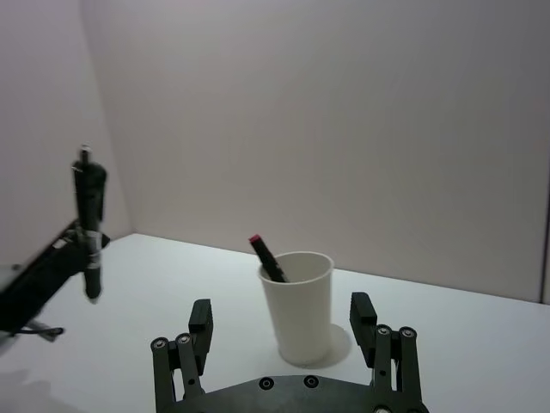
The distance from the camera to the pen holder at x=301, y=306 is 36.2 cm.
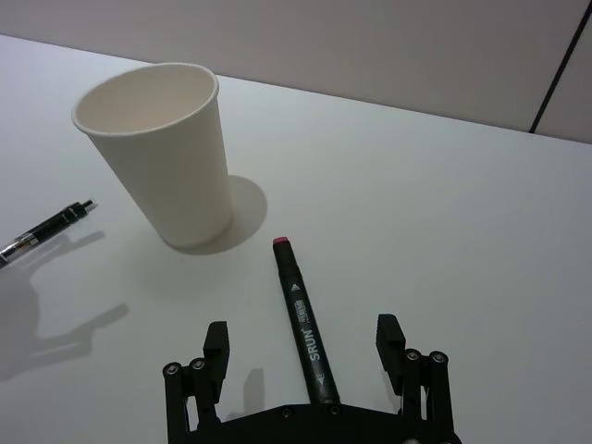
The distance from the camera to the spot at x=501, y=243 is 28.1 cm.
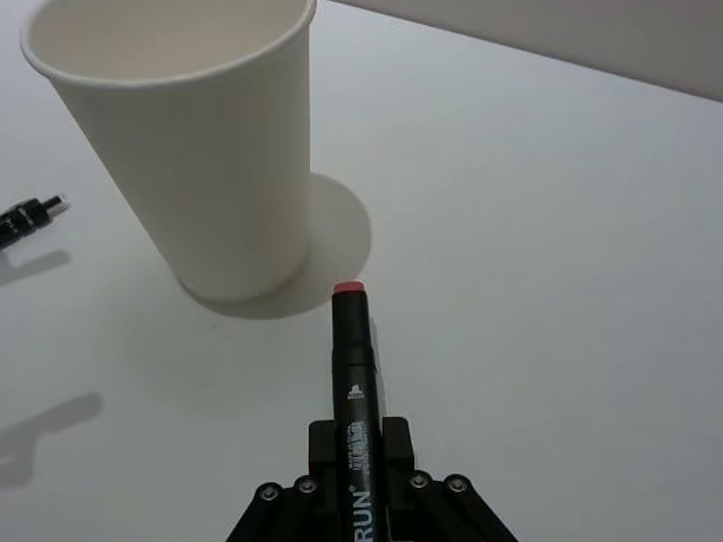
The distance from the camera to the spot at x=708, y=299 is 24.6 cm.
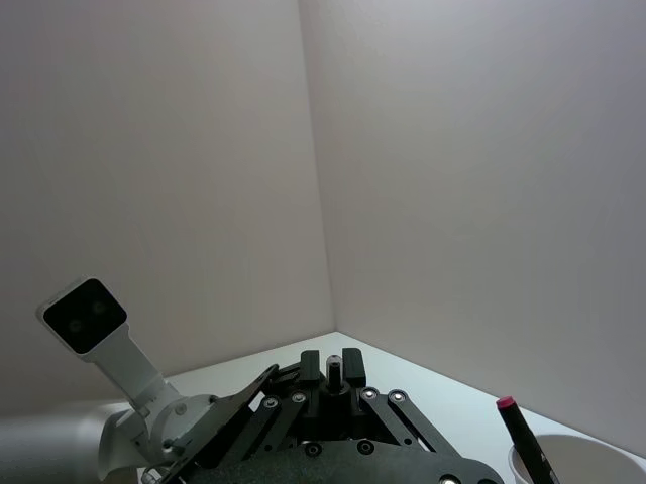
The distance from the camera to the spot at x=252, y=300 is 86.9 cm.
